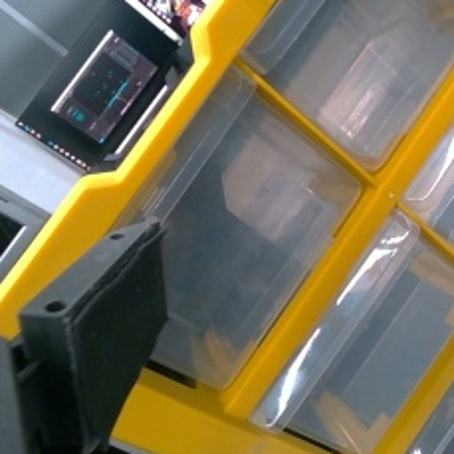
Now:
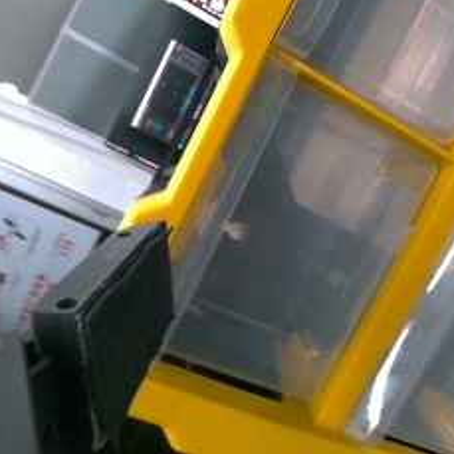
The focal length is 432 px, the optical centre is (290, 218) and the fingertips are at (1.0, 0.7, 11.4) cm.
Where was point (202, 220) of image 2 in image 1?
[148, 203]
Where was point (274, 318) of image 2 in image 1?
[194, 314]
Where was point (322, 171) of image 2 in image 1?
[254, 181]
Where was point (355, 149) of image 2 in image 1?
[289, 164]
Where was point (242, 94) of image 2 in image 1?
[204, 95]
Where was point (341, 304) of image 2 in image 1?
[257, 309]
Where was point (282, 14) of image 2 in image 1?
[250, 32]
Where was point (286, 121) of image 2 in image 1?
[236, 128]
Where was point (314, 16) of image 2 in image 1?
[277, 39]
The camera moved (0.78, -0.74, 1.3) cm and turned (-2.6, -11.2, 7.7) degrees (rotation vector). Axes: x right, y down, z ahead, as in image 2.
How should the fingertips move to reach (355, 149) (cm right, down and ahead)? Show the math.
Match in image 1: (289, 164)
Lens distortion: small, but the shift is too small to rely on once the turn is undone
Depth ≈ 16.2 cm
Right of the camera = (x - centre x) × depth / focal length = (355 - 290) × 16.2 / 432 = 2.4 cm
Down from the camera = (y - centre y) × depth / focal length = (149 - 218) × 16.2 / 432 = -2.6 cm
From the fingertips = (right, down, depth) - fingertips = (2.4, -2.6, 16.2) - (1.0, 0.7, 11.4) = (1.4, -3.3, 4.8) cm
Between the fingers? no
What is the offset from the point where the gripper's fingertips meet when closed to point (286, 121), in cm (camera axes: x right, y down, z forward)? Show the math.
Match in image 1: (236, 128)
Lens distortion: small
Corrected for the turn = (236, 128) rotated by (2.6, 11.2, -7.7) degrees = (307, 111)
Disparity in x = 307 - 286 = 21 px
Pixels from centre = 307 - 290 = 17 px
Depth = (focal length × move right - pixels from centre × move ahead) / disparity = (432 × 0.78 - 17 × 1.3) / 21 = (336.96 - 22.1) / 21 = 314.86 / 21 = 15.0 cm
Right of the camera = (x - centre x) × depth / focal length = (286 - 290) × 15.0 / 432 = -0.1 cm
Down from the camera = (y - centre y) × depth / focal length = (121 - 218) × 15.0 / 432 = -3.4 cm
From the fingertips = (right, down, depth) - fingertips = (-0.1, -3.4, 15.0) - (1.0, 0.7, 11.4) = (-1.1, -4.1, 3.6) cm
Between the fingers? no
